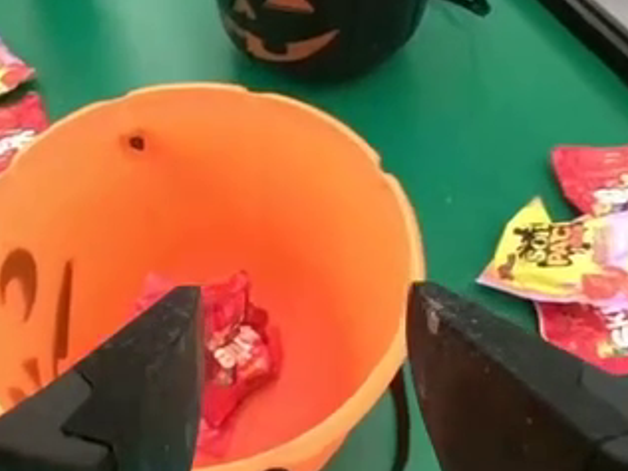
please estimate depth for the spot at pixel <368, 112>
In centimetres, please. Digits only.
46.2

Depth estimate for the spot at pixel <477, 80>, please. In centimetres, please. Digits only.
47.9

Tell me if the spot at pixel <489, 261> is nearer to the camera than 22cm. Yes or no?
No

